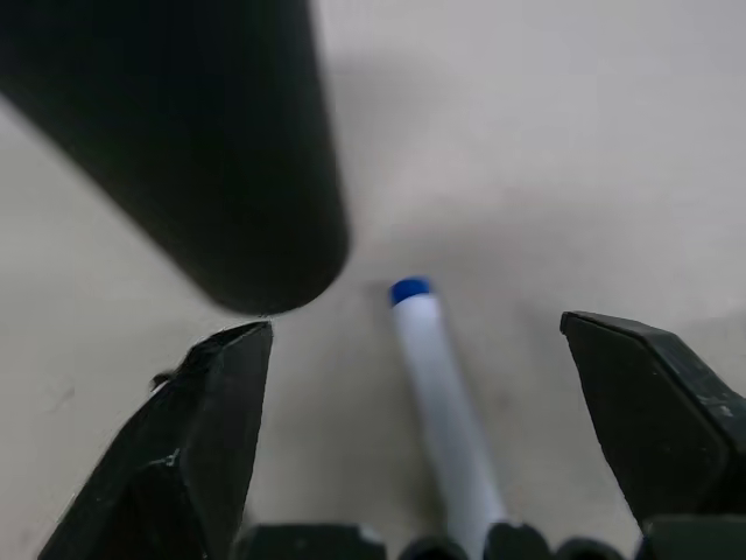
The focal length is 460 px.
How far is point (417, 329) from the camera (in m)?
0.14
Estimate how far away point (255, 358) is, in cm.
9.5
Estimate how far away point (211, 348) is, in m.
0.08
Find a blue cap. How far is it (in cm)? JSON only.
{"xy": [405, 288], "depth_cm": 15.3}
